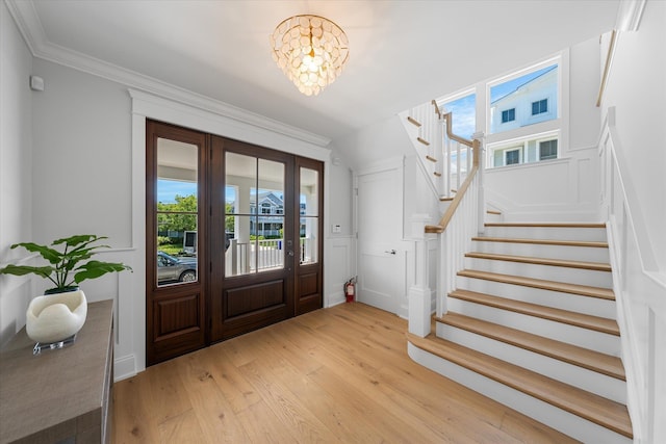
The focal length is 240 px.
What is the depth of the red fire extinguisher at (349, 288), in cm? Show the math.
Endpoints: (350, 278), (349, 302)
True size ~ 37.9 cm
Apparent size = sqrt((350 - 349)**2 + (302 - 278)**2) = 24 px
Distance = focal length * true size / apparent size = 240 * 37.9 / 24 = 379.0 cm
